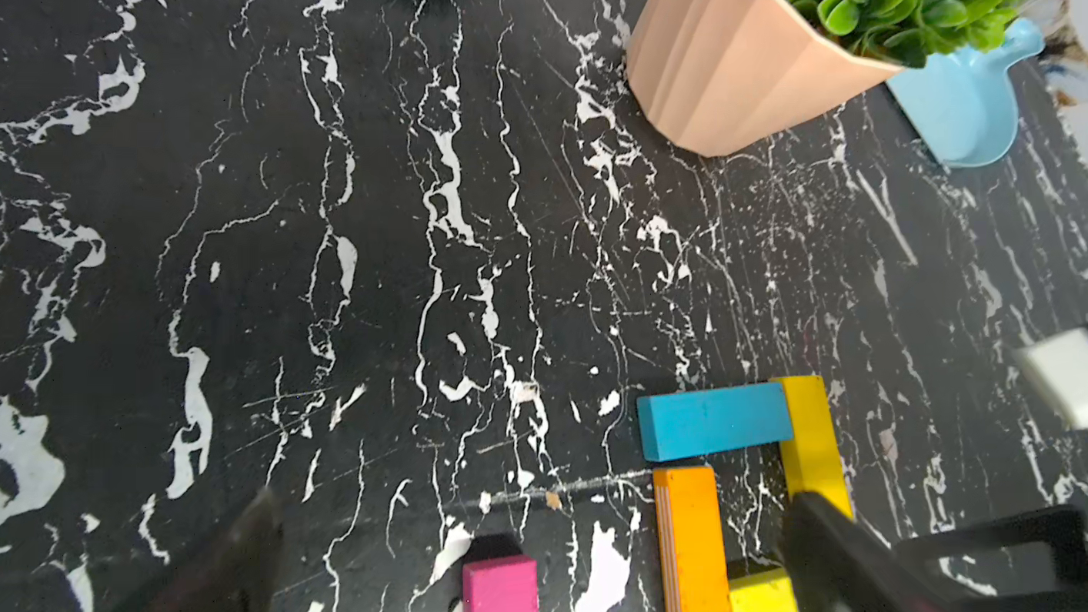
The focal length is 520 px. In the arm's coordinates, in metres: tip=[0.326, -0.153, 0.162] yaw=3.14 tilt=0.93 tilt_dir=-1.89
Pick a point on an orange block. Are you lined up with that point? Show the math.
Orange block: at (696, 587)
Spot straight below the gripper: (409, 487)
Gap right in the picture ≈ 0.134 m
Gap up in the picture ≈ -0.043 m
Picture right, in the arm's axes = (cos(yaw), sin(yaw)) = (cos(3.14), sin(3.14)) = (-1.000, 0.002)
Picture up, in the arm's axes = (-sin(yaw), cos(yaw)) = (-0.002, -1.000)
Move = gap right × picture right + gap up × picture up = 0.134 × (-1.000, 0.002) + (-0.043) × (-0.002, -1.000) = (-0.134, 0.043) m
Target = tip + move = (0.326, -0.153) + (-0.134, 0.043) = (0.192, -0.110) m
Distance to move = √((-0.134)² + 0.043²) = 0.141 m
Lined up (within 0.02 m)? 0.141 ≥ 0.02, so no
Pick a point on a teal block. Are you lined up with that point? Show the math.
Teal block: at (691, 423)
Spot straight below the gripper: (409, 487)
Gap right in the picture ≈ 0.139 m
Gap up in the picture ≈ 0.025 m
Picture right, in the arm's axes = (cos(yaw), sin(yaw)) = (cos(3.14), sin(3.14)) = (-1.000, 0.002)
Picture up, in the arm's axes = (-sin(yaw), cos(yaw)) = (-0.002, -1.000)
Move = gap right × picture right + gap up × picture up = 0.139 × (-1.000, 0.002) + 0.025 × (-0.002, -1.000) = (-0.139, -0.025) m
Target = tip + move = (0.326, -0.153) + (-0.139, -0.025) = (0.187, -0.178) m
Distance to move = √((-0.139)² + (-0.025)²) = 0.141 m
Lined up (within 0.02 m)? 0.141 ≥ 0.02, so no
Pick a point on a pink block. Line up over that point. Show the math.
Pink block: at (502, 596)
Spot straight below the gripper: (409, 487)
Gap right in the picture ≈ 0.039 m
Gap up in the picture ≈ -0.039 m
Picture right, in the arm's axes = (cos(yaw), sin(yaw)) = (cos(3.14), sin(3.14)) = (-1.000, 0.002)
Picture up, in the arm's axes = (-sin(yaw), cos(yaw)) = (-0.002, -1.000)
Move = gap right × picture right + gap up × picture up = 0.039 × (-1.000, 0.002) + (-0.039) × (-0.002, -1.000) = (-0.039, 0.039) m
Target = tip + move = (0.326, -0.153) + (-0.039, 0.039) = (0.287, -0.114) m
Distance to move = √((-0.039)² + 0.039²) = 0.055 m
Already lined up (within 0.02 m)? 0.055 ≥ 0.02, so no
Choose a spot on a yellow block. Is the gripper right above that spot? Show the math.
Yellow block: at (763, 603)
Spot straight below the gripper: (409, 487)
Gap right in the picture ≈ 0.172 m
Gap up in the picture ≈ -0.051 m
Picture right, in the arm's axes = (cos(yaw), sin(yaw)) = (cos(3.14), sin(3.14)) = (-1.000, 0.002)
Picture up, in the arm's axes = (-sin(yaw), cos(yaw)) = (-0.002, -1.000)
Move = gap right × picture right + gap up × picture up = 0.172 × (-1.000, 0.002) + (-0.051) × (-0.002, -1.000) = (-0.172, 0.051) m
Target = tip + move = (0.326, -0.153) + (-0.172, 0.051) = (0.154, -0.102) m
Distance to move = √((-0.172)² + 0.051²) = 0.179 m
Lined up (within 0.02 m)? 0.179 ≥ 0.02, so no
